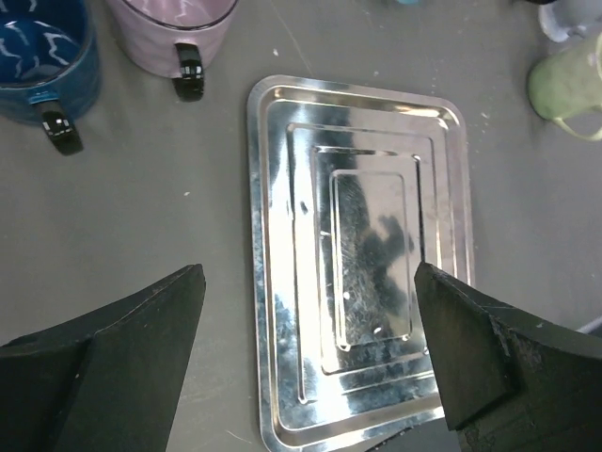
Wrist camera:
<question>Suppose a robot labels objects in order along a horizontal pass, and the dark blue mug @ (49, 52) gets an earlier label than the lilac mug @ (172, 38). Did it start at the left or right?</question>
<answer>left</answer>
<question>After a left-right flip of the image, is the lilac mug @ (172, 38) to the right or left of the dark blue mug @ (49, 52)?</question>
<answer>left</answer>
